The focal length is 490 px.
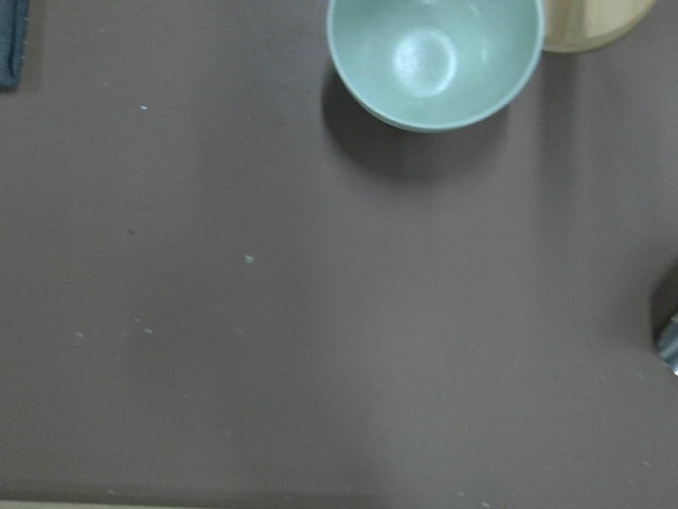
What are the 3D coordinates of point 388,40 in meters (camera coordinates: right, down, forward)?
(0.035, -0.154, 0.356)

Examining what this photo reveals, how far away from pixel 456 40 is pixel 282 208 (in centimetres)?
17.6

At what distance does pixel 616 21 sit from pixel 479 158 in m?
0.134

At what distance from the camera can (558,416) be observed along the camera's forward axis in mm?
351

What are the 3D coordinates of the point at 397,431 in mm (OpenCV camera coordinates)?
(41, 128, 352)

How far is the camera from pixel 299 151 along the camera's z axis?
36.0 cm

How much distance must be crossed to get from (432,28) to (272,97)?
0.127 m

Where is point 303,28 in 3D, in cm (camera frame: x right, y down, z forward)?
(-2.7, -16.6, 36.2)

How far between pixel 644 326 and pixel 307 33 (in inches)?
12.79

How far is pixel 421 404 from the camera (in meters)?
0.353

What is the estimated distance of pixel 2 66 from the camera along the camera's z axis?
0.358 metres

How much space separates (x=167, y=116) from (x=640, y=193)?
0.350 meters

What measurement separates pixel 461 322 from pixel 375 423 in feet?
0.313

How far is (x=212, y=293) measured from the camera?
0.357 meters

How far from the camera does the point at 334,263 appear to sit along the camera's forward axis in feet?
1.171

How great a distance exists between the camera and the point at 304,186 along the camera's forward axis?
1.177 feet

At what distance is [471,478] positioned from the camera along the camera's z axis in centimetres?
35.1

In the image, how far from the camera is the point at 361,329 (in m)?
0.355
